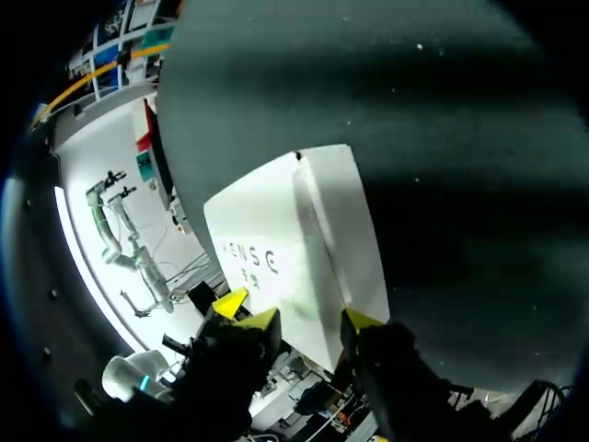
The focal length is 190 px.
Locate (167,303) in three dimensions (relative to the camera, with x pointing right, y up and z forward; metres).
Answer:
(-1.184, -0.564, 1.232)

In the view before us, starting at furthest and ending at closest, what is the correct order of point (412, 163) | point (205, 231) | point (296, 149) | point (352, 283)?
point (205, 231) → point (296, 149) → point (352, 283) → point (412, 163)

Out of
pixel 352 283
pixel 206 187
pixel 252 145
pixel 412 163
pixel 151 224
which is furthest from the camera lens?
pixel 151 224

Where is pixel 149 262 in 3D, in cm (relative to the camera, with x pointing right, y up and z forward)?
(-136.4, -22.9, 123.6)

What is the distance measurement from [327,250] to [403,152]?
0.066 m

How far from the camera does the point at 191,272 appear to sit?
1860 mm

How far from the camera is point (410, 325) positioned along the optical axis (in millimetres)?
135

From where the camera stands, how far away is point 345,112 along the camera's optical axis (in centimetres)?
9.2

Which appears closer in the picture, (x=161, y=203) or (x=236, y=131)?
(x=236, y=131)

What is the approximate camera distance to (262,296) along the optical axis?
0.540ft

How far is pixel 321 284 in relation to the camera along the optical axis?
0.341ft

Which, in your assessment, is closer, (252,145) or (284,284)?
(284,284)

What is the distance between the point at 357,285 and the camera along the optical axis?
11.3 centimetres

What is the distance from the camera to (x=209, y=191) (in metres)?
0.307

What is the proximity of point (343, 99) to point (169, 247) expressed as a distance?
3166 millimetres

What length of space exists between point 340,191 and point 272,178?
3.7cm

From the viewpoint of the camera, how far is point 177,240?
8.176 feet

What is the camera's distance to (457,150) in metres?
0.063

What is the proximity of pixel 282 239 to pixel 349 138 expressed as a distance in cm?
7.1

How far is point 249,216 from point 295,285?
2.32 inches

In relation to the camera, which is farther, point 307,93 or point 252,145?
point 252,145

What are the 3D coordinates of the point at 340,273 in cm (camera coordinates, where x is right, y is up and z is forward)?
(1.8, -2.1, 10.5)

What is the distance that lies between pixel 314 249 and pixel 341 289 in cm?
3.0
